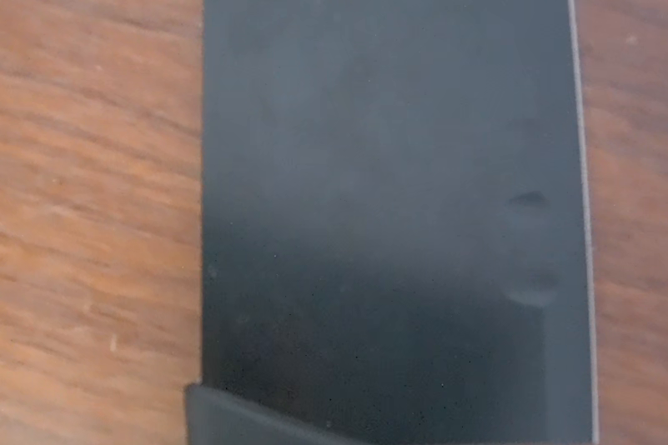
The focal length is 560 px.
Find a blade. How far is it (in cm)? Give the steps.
Pixel: (399, 254)
Endpoints: (203, 122), (580, 122)
Span in the image = 580 − 203 = 377 px
Physical span ≈ 6.7 cm
Depth = focal length × physical span ÷ span in the image = 560 × 6.7 ÷ 377 = 10.0 cm
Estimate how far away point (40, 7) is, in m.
0.105
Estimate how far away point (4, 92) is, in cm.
10.3
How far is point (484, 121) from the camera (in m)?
0.100
